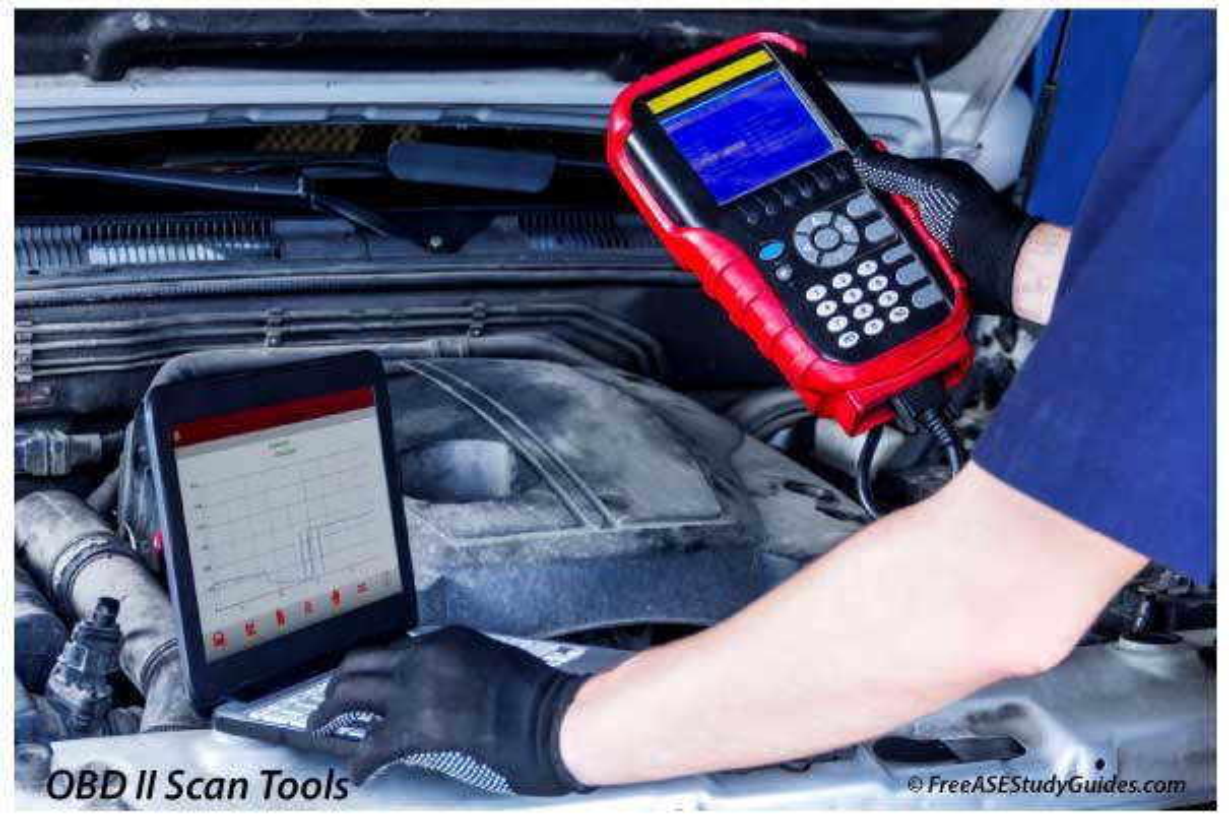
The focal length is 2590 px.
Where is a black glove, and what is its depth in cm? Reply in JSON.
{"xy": [456, 712], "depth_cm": 148.0}
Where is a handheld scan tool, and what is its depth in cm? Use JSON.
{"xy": [791, 224], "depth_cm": 176.7}
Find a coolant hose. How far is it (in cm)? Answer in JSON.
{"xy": [108, 574], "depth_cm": 176.6}
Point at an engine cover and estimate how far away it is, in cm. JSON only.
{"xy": [577, 498], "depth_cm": 177.5}
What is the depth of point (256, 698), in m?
1.58
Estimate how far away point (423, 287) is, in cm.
201.3
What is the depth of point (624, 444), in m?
1.85
